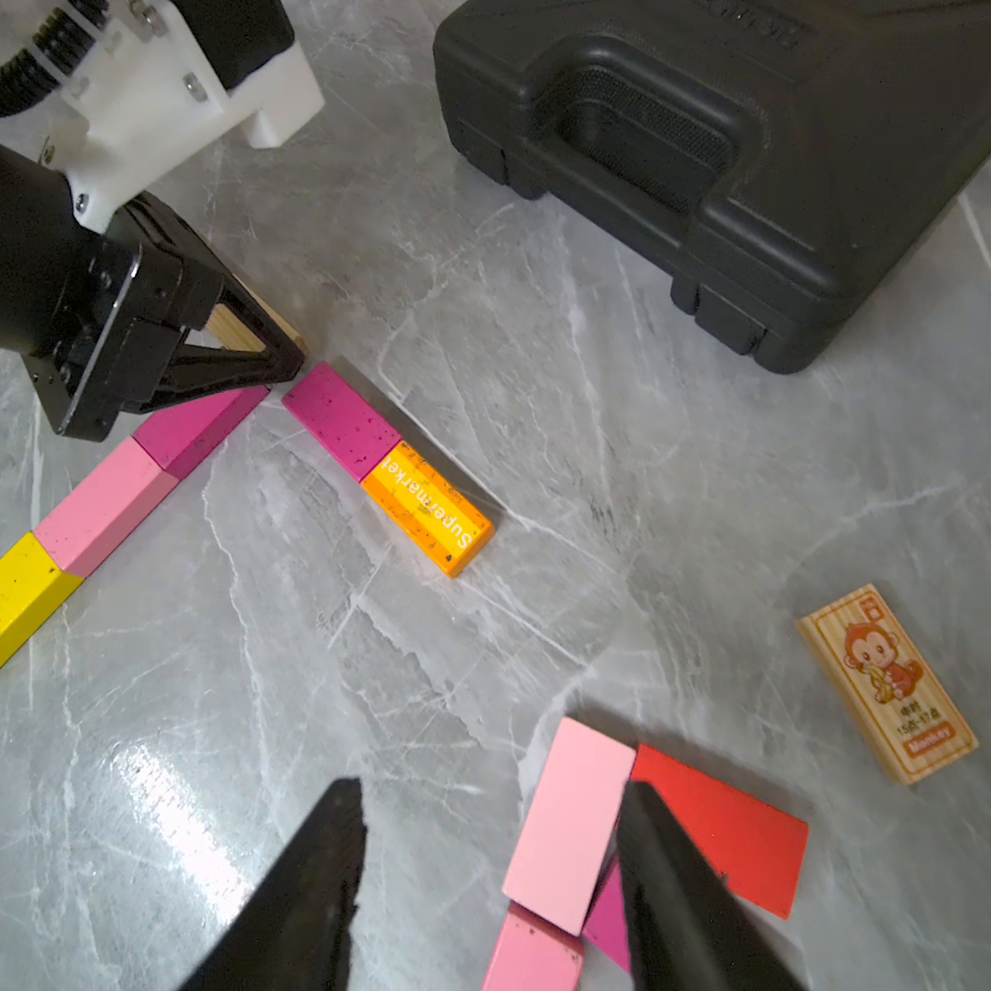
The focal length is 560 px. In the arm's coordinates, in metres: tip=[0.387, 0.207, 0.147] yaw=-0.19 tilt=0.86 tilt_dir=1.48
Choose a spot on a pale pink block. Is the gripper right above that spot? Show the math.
Pale pink block: at (567, 820)
Going straight down, the gripper lands at: (528, 771)
Error right in the image ≈ 0.015 m
Error up in the image ≈ -0.014 m
Image right, in the arm's axes = (cos(yaw), sin(yaw)) = (cos(-0.19), sin(-0.19)) = (0.982, -0.189)
Image up, in the arm's axes = (-sin(yaw), cos(yaw)) = (0.189, 0.982)
Move = error right * image right + error up * image up = 0.015 * (0.982, -0.189) + (-0.014) * (0.189, 0.982) = (0.012, -0.017) m
New position = tip + move = (0.387, 0.207) + (0.012, -0.017) = (0.399, 0.190) m
Length of the move = sqrt(0.012^2 + (-0.017)^2) = 0.021 m
Lined up (within 0.02 m)? 0.021 >= 0.02, so no
